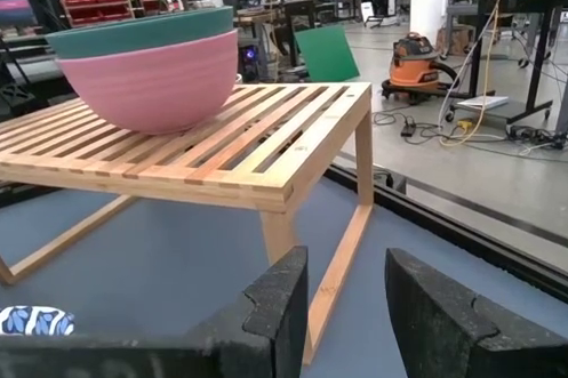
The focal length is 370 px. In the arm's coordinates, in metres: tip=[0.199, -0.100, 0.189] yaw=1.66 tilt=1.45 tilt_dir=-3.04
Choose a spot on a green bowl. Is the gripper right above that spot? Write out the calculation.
Green bowl: pixel (160, 31)
Going straight down, the gripper lands: below the image
Error right in the image ~ -0.116 m
Error up in the image ~ 0.203 m
Image right, in the arm's axes = (cos(yaw), sin(yaw)) = (cos(1.66), sin(1.66)) = (-0.089, 0.996)
Image up, in the arm's axes = (-sin(yaw), cos(yaw)) = (-0.996, -0.089)
Move = error right * image right + error up * image up = -0.116 * (-0.089, 0.996) + 0.203 * (-0.996, -0.089) = (-0.192, -0.134) m
New position = tip + move = (0.199, -0.100) + (-0.192, -0.134) = (0.007, -0.234) m
Length of the move = sqrt((-0.192)**2 + (-0.134)**2) = 0.234 m
Lined up (within 0.02 m)? 0.234 >= 0.02, so no
